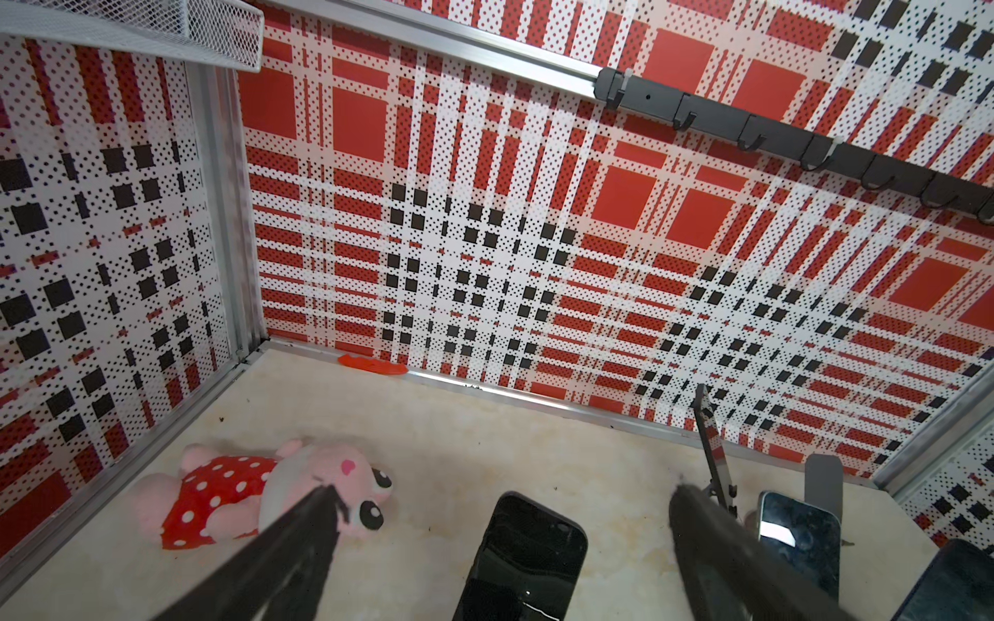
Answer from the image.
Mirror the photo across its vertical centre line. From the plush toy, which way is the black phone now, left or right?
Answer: left
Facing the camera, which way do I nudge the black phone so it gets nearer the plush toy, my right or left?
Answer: right
